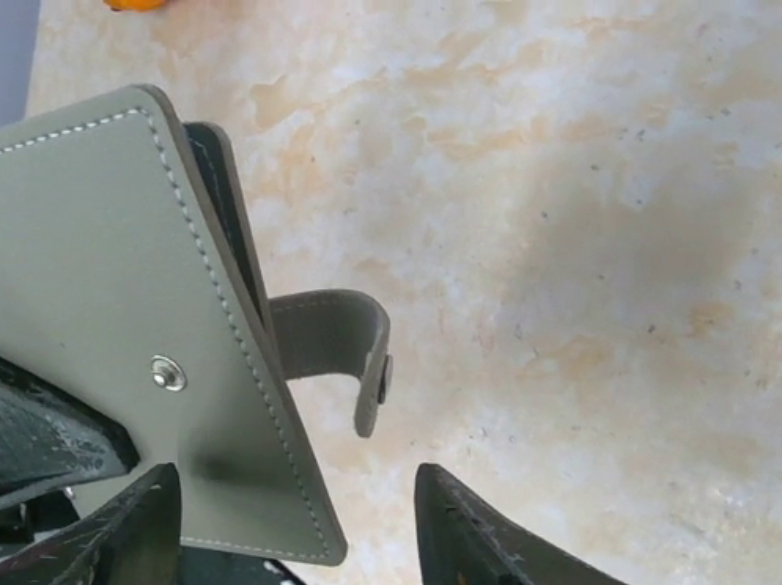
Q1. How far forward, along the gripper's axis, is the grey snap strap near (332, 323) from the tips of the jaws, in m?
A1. About 0.035 metres.

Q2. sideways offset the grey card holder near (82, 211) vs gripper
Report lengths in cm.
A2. About 3.8 centimetres left, I think.

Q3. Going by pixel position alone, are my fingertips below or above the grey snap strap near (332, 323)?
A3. The fingertips appear below the grey snap strap near (332, 323) in the picture.

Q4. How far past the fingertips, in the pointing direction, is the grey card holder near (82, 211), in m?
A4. 0.021 metres from the fingertips.

